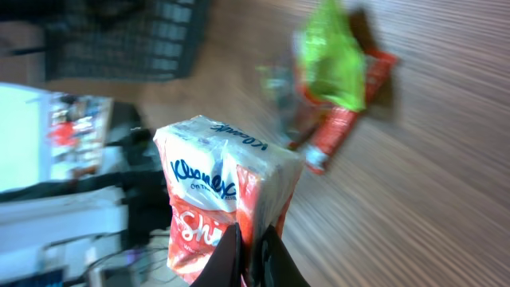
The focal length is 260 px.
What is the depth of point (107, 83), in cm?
79.7
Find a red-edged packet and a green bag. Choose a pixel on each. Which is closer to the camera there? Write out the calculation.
Red-edged packet: pixel (328, 138), depth ≈ 30.3 cm
Green bag: pixel (330, 55), depth ≈ 27.1 cm
Comparison: 27.1 < 30.3
Answer: green bag
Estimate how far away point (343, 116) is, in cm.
28.9
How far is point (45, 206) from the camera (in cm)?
35.1
